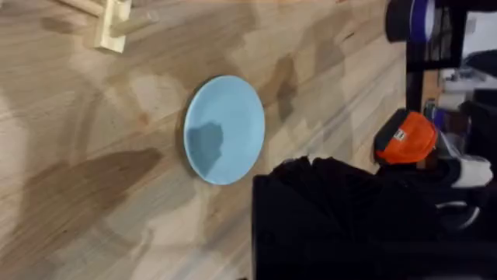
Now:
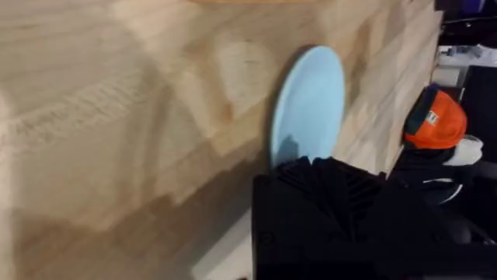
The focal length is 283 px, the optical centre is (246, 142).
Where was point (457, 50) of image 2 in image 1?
[461, 76]
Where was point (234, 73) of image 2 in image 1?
[147, 94]
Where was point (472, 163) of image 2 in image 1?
[484, 184]
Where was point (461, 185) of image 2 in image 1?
[478, 208]
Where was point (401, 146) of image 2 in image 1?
[376, 163]
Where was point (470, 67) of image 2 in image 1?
[475, 91]
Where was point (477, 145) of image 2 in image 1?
[485, 165]
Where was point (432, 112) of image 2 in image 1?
[401, 130]
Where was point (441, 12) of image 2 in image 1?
[403, 43]
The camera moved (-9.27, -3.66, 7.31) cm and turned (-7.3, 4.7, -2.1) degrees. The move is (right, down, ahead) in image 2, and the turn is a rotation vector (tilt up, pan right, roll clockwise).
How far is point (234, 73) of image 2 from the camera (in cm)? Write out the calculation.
In image 1: (147, 94)
Lens distortion: small
With the camera's turn undone = (147, 94) rotated by (7.3, -4.7, 2.1) degrees = (119, 49)
Disparity in x = 119 - 234 = -115 px
Pixels from centre = 119 - 246 = -127 px
Depth = (focal length * move right - pixels from centre * move ahead) / disparity = (283 * (-9.27) - (-127) * 7.31) / (-115) = (-2623.41 - (-928.37)) / (-115) = -1695.04 / (-115) = 14.7 cm
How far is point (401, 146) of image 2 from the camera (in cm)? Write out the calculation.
In image 1: (376, 163)
Lens distortion: small
With the camera's turn undone = (376, 163) rotated by (7.3, -4.7, 2.1) degrees = (348, 131)
Disparity in x = 348 - 401 = -53 px
Pixels from centre = 348 - 246 = 102 px
Depth = (focal length * move right - pixels from centre * move ahead) / disparity = (283 * (-9.27) - 102 * 7.31) / (-53) = (-2623.41 - 745.62) / (-53) = -3369.03 / (-53) = 63.6 cm
